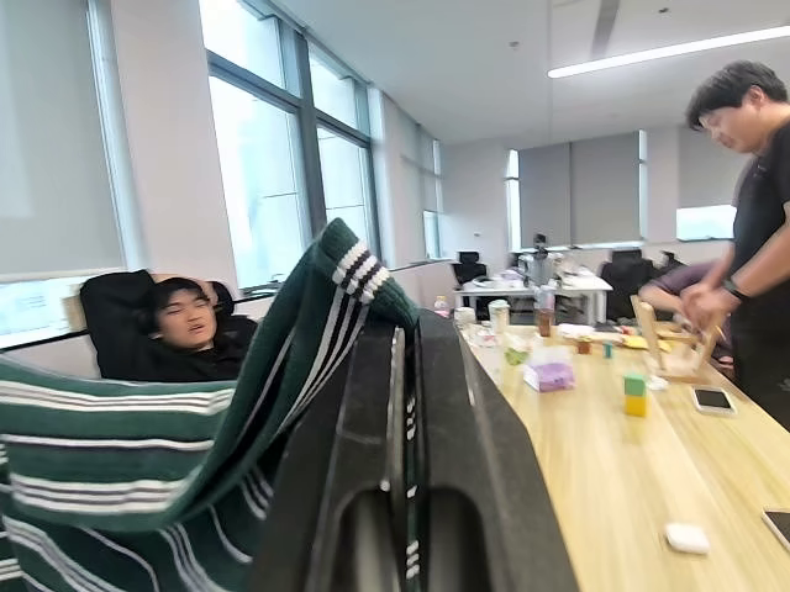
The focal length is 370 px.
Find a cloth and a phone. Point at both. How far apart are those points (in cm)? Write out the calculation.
Cloth: pixel (138, 486), depth ≈ 10.6 cm
Phone: pixel (711, 400), depth ≈ 85.8 cm
Gap in the image plane ≈ 80.6 cm
Depth gap = 85.8 - 10.6 = 75.2 cm
Straight-line distance = sqrt(gap in the image plane^2 + depth gap^2) = sqrt(80.6^2 + 75.2^2) = 110.2 cm
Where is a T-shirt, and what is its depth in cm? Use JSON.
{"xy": [763, 194], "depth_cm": 91.6}
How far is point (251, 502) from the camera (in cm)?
9.3
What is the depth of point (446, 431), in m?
0.061
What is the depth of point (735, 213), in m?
0.976
